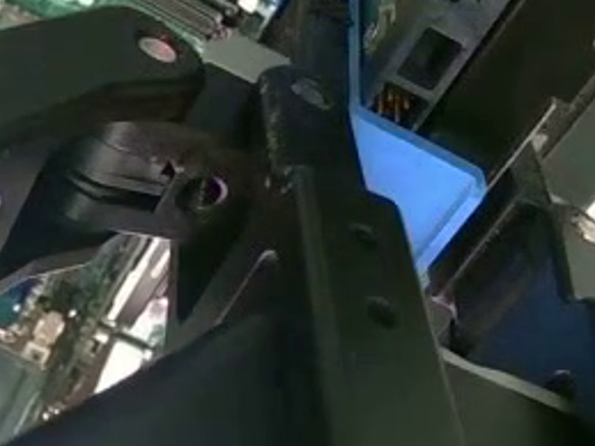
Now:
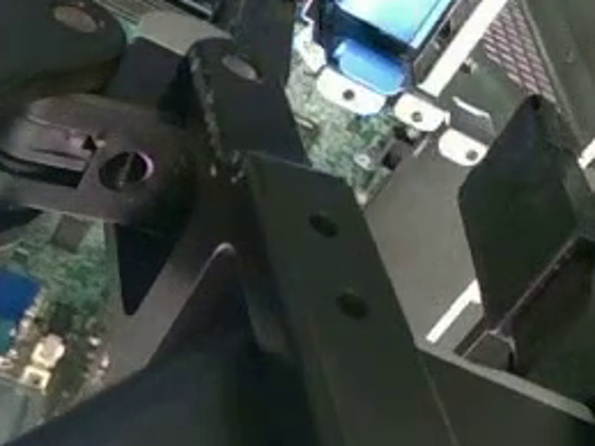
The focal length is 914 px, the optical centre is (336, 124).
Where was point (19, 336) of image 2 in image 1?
[23, 312]
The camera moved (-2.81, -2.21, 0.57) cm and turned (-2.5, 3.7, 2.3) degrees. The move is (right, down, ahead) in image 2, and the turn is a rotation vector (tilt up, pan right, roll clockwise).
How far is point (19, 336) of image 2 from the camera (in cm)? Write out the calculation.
Same point in image 1: (23, 312)
Lens distortion: small
With the camera's turn undone = (23, 312) rotated by (2.5, -3.7, -2.3) degrees = (-34, 289)
Parallax in x = -34 - 19 = -53 px
Pixels from centre = -34 - 336 = -370 px
Depth = (focal length * move right - pixels from centre * move ahead) / parallax = (914 * (-2.81) - (-370) * 0.57) / (-53) = (-2568.34 - (-210.9)) / (-53) = -2357.44 / (-53) = 44.5 cm
